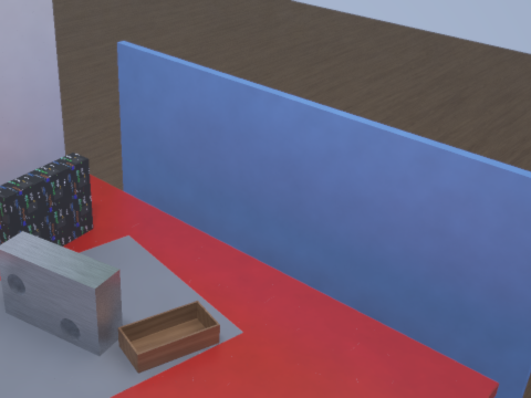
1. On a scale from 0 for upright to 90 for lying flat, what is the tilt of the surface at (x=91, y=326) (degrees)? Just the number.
0
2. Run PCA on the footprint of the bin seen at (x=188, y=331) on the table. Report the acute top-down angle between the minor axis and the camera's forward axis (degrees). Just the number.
34
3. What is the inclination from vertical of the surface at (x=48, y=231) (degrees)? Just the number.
0
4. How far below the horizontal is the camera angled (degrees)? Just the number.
29
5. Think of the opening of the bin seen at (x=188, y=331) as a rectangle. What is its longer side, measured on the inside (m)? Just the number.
0.141
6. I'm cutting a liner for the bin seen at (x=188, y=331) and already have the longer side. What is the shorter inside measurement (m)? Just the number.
0.067
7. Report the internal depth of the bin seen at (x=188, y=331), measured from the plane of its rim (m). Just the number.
0.035
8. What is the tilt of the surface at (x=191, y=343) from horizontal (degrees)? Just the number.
90
